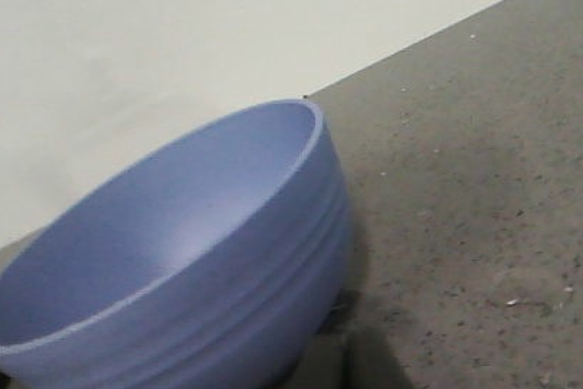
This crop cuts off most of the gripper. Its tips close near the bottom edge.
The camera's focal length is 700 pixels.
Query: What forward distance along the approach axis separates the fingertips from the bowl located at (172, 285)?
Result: 7.9cm ahead.
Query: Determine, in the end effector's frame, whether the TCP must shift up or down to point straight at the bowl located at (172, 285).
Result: Move down.
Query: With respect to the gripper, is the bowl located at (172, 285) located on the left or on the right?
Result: Left, judging by the image.
